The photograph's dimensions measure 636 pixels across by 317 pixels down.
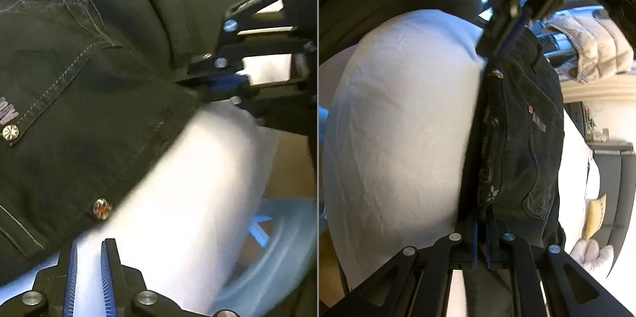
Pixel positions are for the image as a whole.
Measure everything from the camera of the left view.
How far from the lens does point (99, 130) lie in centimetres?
13.4

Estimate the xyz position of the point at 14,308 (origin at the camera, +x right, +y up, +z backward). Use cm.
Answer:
(-3.8, -4.3, -5.5)

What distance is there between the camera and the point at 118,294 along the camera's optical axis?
74 mm

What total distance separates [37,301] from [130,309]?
0.093 feet

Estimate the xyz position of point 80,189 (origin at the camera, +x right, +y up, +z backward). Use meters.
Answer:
(-0.038, -0.015, -0.124)

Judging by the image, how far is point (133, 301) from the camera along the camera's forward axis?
0.231ft

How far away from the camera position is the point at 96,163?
5.11 inches

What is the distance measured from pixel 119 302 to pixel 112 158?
3.10 inches

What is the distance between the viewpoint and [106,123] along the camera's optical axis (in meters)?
0.14

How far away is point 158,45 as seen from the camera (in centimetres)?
17.3

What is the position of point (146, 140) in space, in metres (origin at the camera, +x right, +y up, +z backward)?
(-0.007, 0.010, -0.147)

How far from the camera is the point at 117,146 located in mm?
137

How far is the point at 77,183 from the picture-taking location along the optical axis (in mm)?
124

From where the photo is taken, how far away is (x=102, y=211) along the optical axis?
0.12 meters
